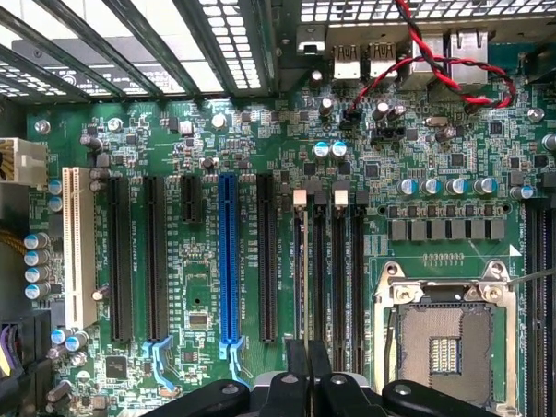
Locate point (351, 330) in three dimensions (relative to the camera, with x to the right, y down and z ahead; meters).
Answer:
(0.040, 0.067, 0.197)

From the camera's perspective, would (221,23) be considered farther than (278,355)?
No

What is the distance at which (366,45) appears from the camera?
182mm

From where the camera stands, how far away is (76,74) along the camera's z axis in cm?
17.2

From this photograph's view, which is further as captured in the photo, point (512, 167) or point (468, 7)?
point (512, 167)

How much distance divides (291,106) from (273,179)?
0.138 feet

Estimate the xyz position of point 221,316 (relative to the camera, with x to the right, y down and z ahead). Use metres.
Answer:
(-0.030, 0.058, 0.195)

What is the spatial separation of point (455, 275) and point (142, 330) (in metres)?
0.176

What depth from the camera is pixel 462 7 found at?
6.01 inches

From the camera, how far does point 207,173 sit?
20.2 cm

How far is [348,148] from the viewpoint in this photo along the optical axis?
0.653 ft

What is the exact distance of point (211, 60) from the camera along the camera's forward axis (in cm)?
15.1

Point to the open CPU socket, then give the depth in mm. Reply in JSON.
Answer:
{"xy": [445, 346], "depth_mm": 194}

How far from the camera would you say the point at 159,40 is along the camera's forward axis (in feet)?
0.444

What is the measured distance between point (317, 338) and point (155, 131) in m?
0.146

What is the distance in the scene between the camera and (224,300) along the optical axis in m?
0.194

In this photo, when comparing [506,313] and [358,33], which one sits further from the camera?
[506,313]

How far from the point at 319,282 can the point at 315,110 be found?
0.094 m
